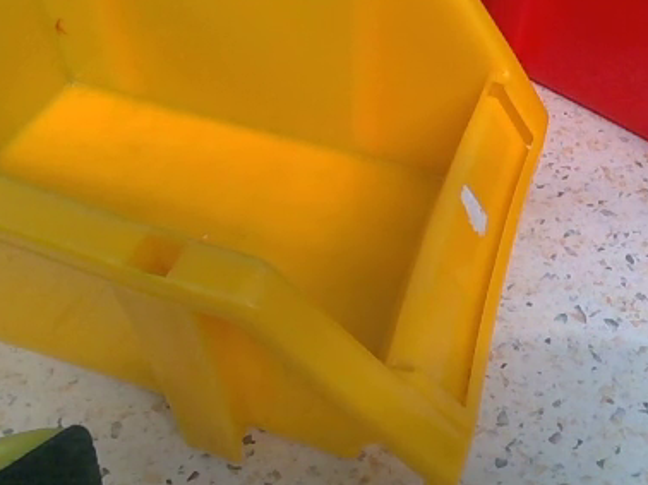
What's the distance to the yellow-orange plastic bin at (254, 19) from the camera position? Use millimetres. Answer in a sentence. Looking through the camera, the yellow-orange plastic bin at (254, 19) is about 200 mm away.
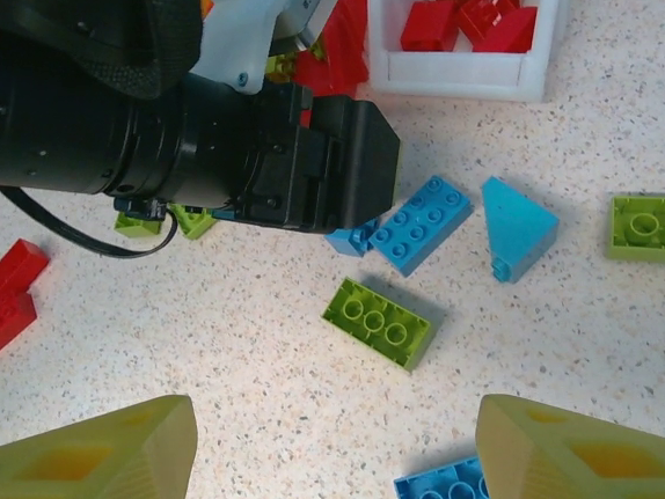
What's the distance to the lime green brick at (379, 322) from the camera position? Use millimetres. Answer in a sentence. Looking through the camera, the lime green brick at (379, 322) is about 287 mm away.
